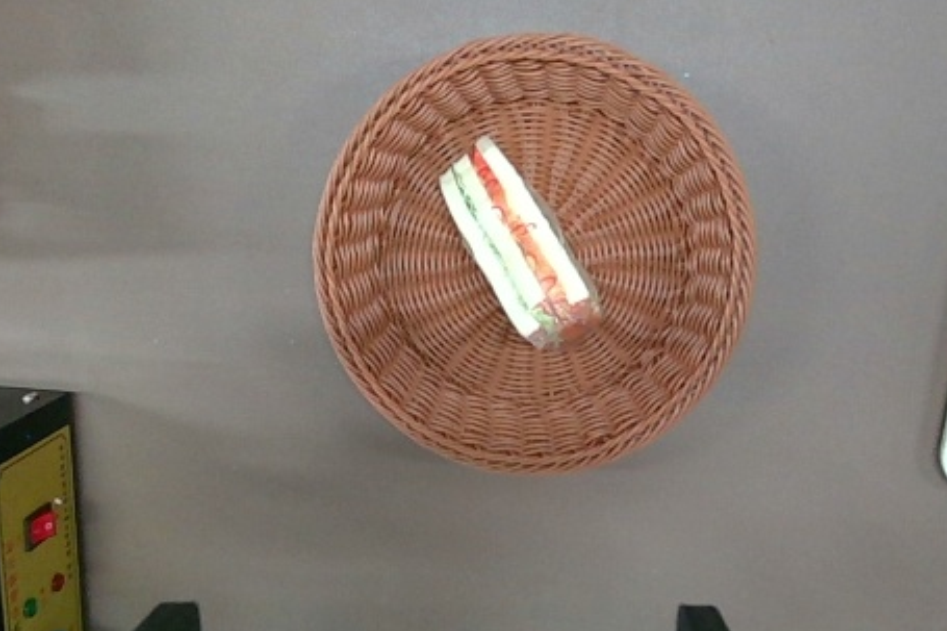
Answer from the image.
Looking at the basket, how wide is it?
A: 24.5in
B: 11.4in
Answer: B
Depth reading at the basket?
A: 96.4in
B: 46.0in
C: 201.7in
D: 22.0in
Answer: D
